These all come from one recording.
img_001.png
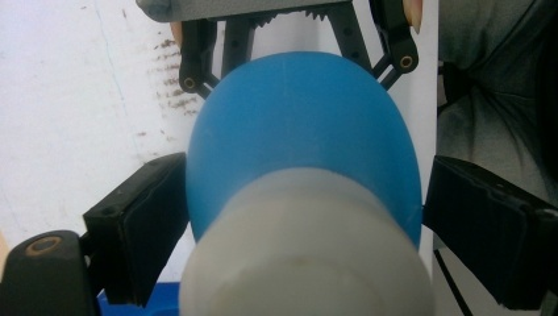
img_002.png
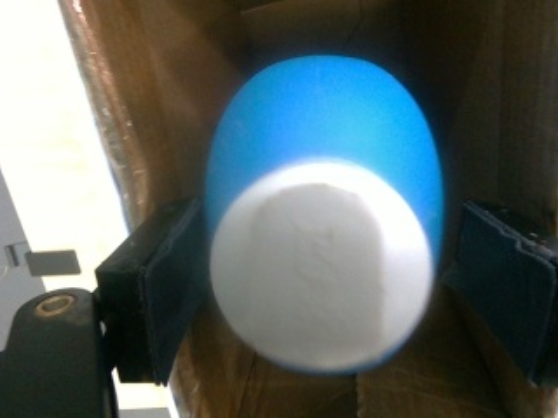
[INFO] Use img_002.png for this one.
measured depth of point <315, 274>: 0.070 metres
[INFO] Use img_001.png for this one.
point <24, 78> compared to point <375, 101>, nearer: point <375, 101>
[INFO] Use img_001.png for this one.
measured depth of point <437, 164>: 0.091 metres
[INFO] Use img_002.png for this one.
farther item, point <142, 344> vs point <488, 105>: point <488, 105>
